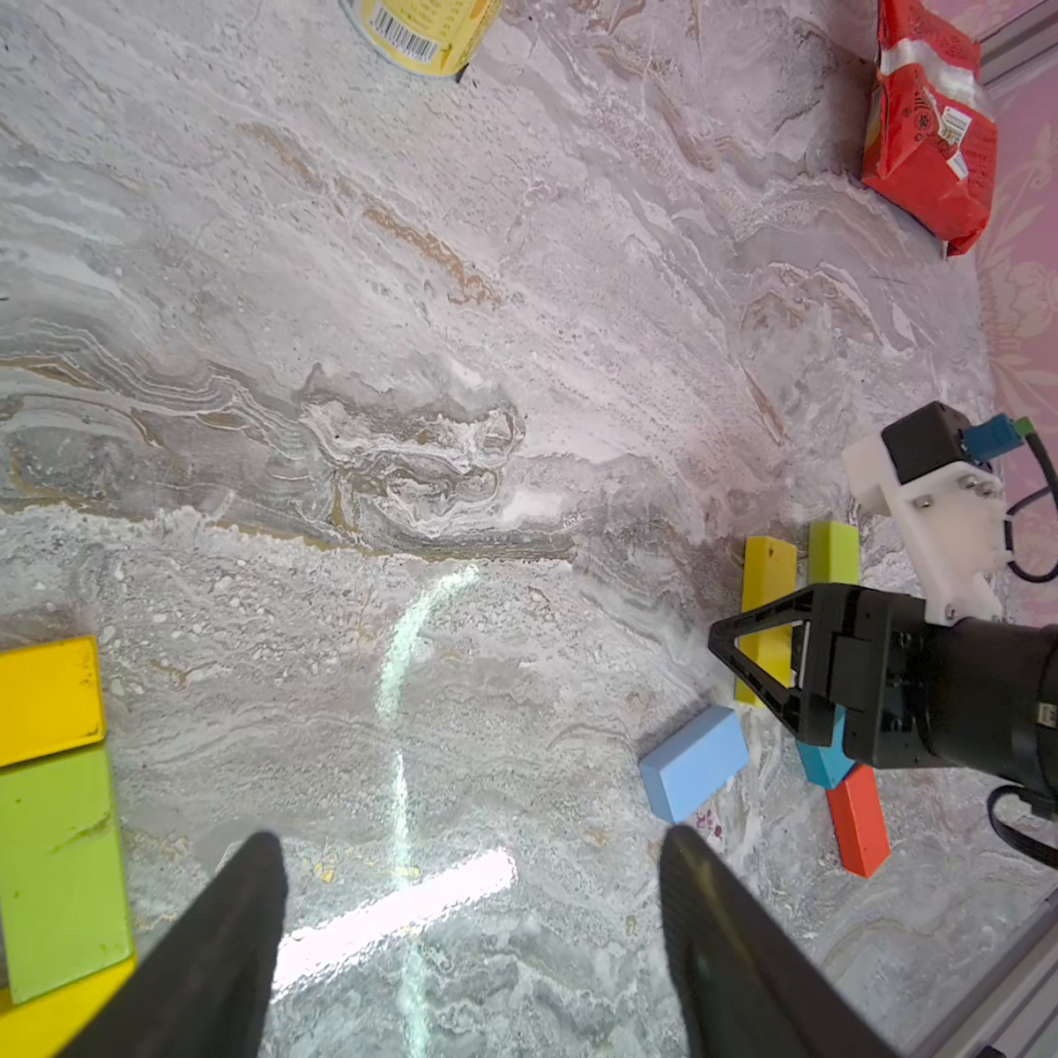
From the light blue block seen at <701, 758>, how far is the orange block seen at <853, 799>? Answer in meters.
0.137 m
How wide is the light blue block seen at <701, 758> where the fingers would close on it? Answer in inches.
1.4 in
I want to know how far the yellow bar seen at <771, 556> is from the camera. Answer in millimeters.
339 mm
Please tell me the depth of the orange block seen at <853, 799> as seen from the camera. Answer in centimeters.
35.9 cm
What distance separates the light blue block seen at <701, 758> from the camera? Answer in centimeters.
30.0 cm
